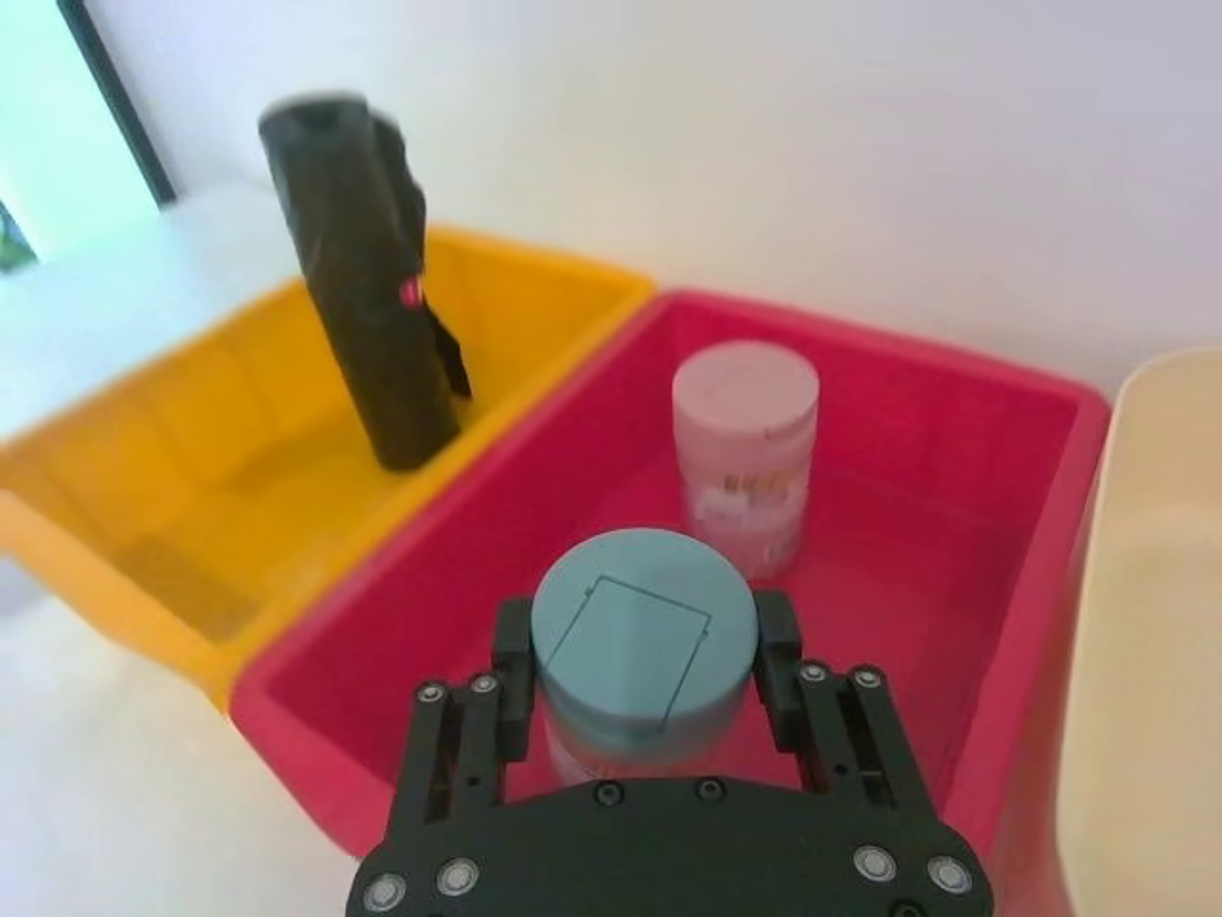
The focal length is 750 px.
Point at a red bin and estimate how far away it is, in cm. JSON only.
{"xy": [955, 574], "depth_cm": 28.8}
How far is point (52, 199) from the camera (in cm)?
96.5
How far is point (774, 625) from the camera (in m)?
0.158
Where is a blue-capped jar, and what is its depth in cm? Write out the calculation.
Location: (634, 650)
Edges: (632, 528), (661, 761)
Apparent span = √((661 − 632)² + (761 − 528)²) = 235 px
Physical span ≈ 5.0 cm
Depth = focal length × physical span / apparent span = 750 × 5.0 / 235 = 16.0 cm
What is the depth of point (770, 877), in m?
0.097
